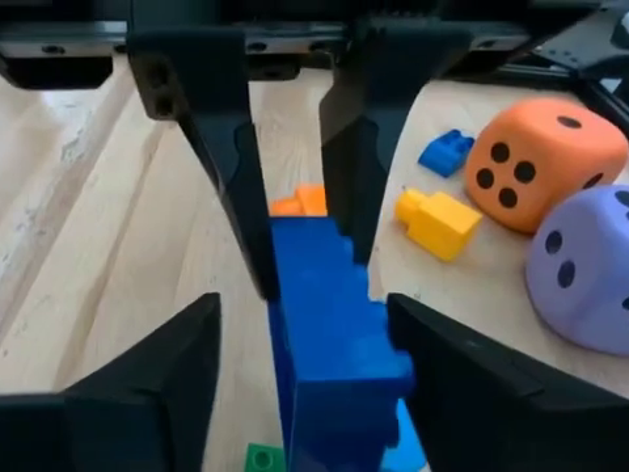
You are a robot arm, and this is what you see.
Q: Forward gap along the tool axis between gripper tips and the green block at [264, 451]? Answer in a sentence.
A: The remaining forward travel before the fingers are even with the green block at [264, 451] is 0.054 m.
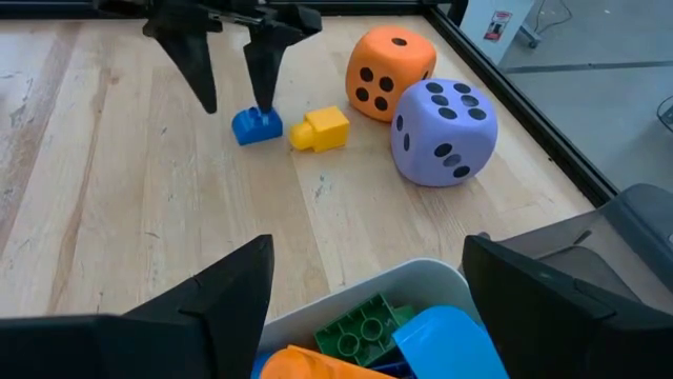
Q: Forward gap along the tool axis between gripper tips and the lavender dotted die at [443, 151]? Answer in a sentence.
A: The remaining forward travel before the fingers are even with the lavender dotted die at [443, 151] is 0.198 m.
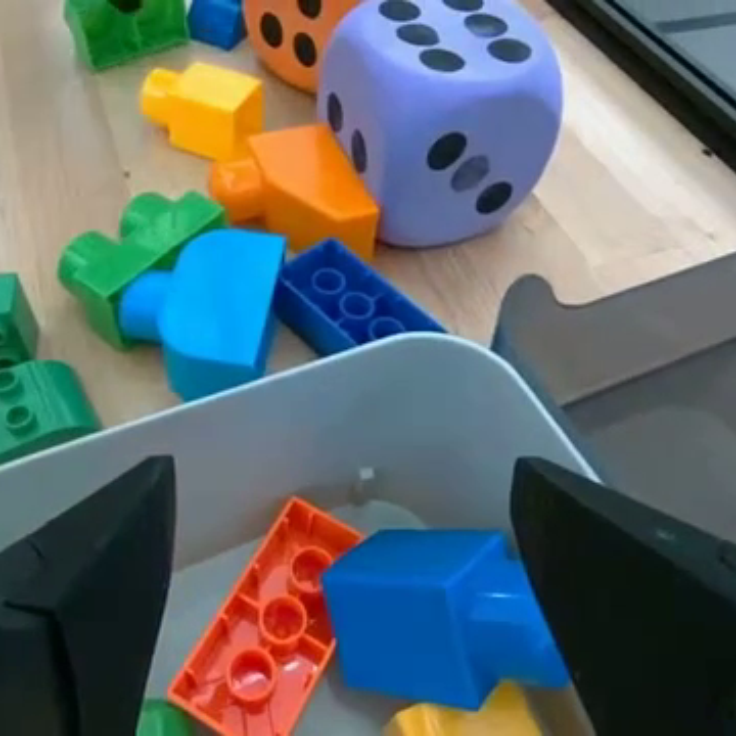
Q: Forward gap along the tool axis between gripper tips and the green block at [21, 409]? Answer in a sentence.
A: The remaining forward travel before the fingers are even with the green block at [21, 409] is 0.103 m.
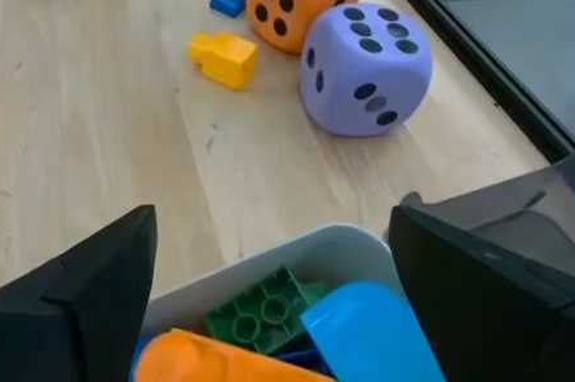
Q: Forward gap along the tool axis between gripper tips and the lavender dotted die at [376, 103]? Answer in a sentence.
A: The remaining forward travel before the fingers are even with the lavender dotted die at [376, 103] is 0.207 m.
